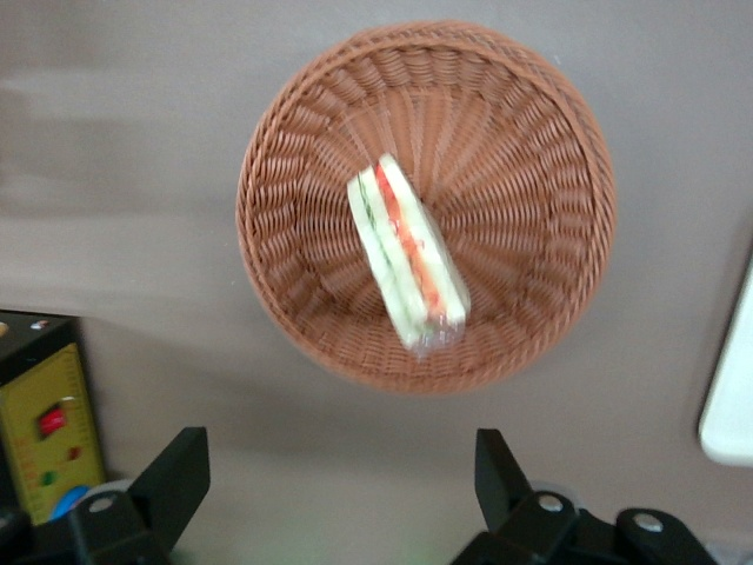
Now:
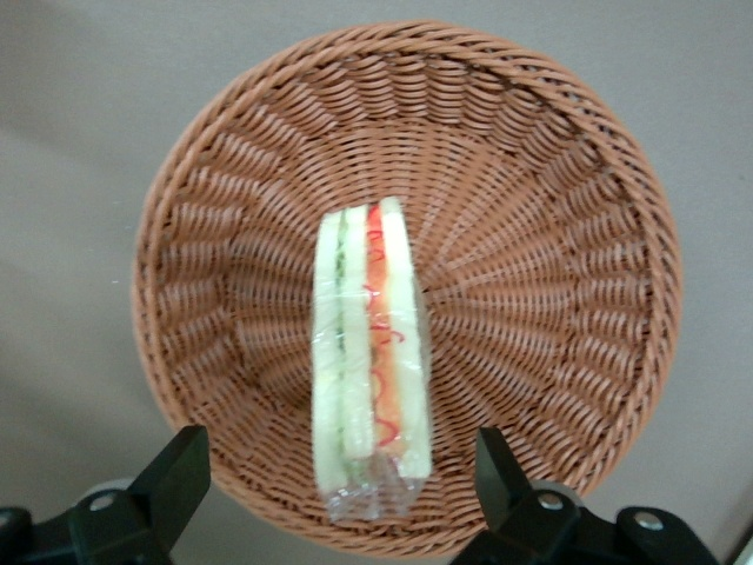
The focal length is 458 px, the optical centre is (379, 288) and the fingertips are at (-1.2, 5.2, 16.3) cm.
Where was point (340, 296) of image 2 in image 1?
[377, 232]
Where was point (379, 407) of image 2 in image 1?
[423, 288]
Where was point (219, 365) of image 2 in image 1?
[322, 307]
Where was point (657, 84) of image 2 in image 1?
out of view
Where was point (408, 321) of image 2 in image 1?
[423, 232]
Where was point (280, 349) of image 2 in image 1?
[356, 282]
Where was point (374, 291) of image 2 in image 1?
[396, 220]
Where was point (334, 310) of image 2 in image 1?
[376, 242]
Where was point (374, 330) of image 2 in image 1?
[405, 245]
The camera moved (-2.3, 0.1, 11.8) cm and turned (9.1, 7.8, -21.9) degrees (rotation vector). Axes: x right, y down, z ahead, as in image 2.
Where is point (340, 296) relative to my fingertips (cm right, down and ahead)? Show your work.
Same point in image 1: (377, 232)
Lens distortion: small
Corrected for the turn = (377, 232) rotated by (-9.1, -7.8, 21.9) degrees = (323, 295)
Disparity in x = 323 - 340 = -17 px
Pixels from centre = 323 - 379 = -56 px
Depth = (focal length * move right - pixels from centre * move ahead) / disparity = (458 * (-2.3) - (-56) * 11.8) / (-17) = (-1053.4 - (-660.8)) / (-17) = -392.6 / (-17) = 23.1 cm
Right of the camera = (x - centre x) * depth / focal length = (340 - 379) * 23.1 / 458 = -2.0 cm
Down from the camera = (y - centre y) * depth / focal length = (296 - 288) * 23.1 / 458 = 0.4 cm
Offset = (right, down, depth) - fingertips = (-2.0, 0.4, 23.1) - (-1.2, 5.2, 16.3) = (-0.8, -4.8, 6.8) cm
Between the fingers? no
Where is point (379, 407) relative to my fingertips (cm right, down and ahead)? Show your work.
Same point in image 1: (423, 288)
Lens distortion: small
Corrected for the turn = (423, 288) rotated by (-9.1, -7.8, 21.9) degrees = (345, 364)
Disparity in y = 364 - 407 = -43 px
Pixels from centre = 364 - 288 = 76 px
Depth = (focal length * move down - pixels from centre * move ahead) / disparity = (458 * 0.1 - 76 * 11.8) / (-43) = (45.8 - 896.8) / (-43) = -851 / (-43) = 19.8 cm
Right of the camera = (x - centre x) * depth / focal length = (379 - 379) * 19.8 / 458 = 0.0 cm
Down from the camera = (y - centre y) * depth / focal length = (407 - 288) * 19.8 / 458 = 5.1 cm
Offset = (right, down, depth) - fingertips = (0.0, 5.1, 19.8) - (-1.2, 5.2, 16.3) = (1.2, -0.1, 3.5) cm
Between the fingers? no
